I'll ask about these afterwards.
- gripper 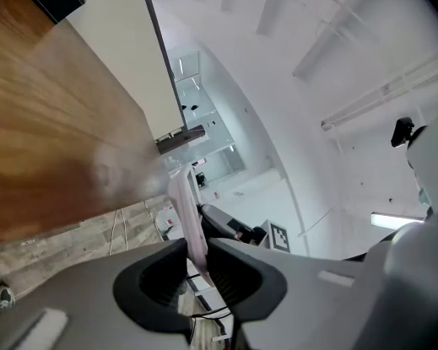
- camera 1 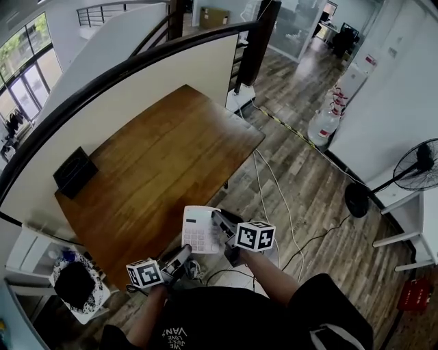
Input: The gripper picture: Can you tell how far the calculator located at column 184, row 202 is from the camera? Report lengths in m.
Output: 0.11 m
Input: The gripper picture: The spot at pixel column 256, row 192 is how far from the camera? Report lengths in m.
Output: 2.12 m
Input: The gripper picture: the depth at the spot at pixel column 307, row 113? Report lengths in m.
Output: 2.15 m
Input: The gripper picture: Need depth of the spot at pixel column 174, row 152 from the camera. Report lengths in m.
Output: 3.78 m
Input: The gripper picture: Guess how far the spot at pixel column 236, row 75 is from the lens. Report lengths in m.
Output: 2.12 m
